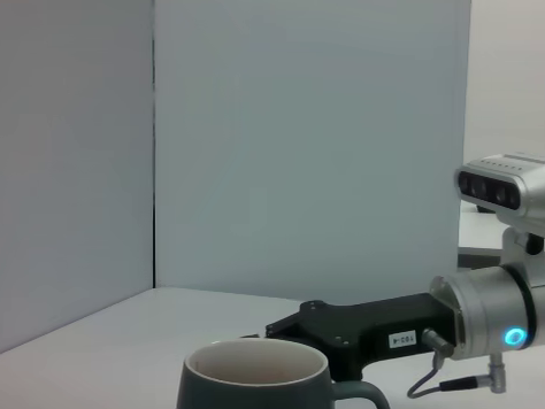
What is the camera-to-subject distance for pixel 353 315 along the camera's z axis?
18.33 inches

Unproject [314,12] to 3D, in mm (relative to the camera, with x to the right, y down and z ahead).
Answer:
(48, -224, 821)

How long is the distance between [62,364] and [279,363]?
0.317 metres

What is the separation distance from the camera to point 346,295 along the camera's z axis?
869 millimetres

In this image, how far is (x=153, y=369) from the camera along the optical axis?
612 mm

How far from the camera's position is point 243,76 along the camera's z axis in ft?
2.787

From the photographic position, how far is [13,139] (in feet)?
2.094

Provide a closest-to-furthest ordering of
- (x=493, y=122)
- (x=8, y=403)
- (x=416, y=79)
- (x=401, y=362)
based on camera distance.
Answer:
(x=8, y=403), (x=401, y=362), (x=416, y=79), (x=493, y=122)

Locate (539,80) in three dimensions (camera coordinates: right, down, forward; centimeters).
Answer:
(80.0, -37.1, 216.1)

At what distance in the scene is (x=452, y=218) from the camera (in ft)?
2.727

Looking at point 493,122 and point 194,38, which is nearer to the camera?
point 194,38

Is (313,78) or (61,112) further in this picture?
(313,78)

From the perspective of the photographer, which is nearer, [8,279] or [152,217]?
[8,279]

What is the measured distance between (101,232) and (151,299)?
121 mm

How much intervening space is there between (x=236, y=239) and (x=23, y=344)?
302mm

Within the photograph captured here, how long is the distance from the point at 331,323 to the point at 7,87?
0.372m

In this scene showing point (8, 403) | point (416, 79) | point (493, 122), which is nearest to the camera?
point (8, 403)

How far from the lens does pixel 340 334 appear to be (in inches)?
17.66

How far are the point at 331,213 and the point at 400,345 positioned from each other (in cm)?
40.8

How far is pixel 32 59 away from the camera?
2.148 feet

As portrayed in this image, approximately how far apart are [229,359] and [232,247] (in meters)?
0.516

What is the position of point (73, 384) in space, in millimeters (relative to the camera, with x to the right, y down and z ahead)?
(-164, 149, 573)

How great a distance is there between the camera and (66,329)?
0.728m
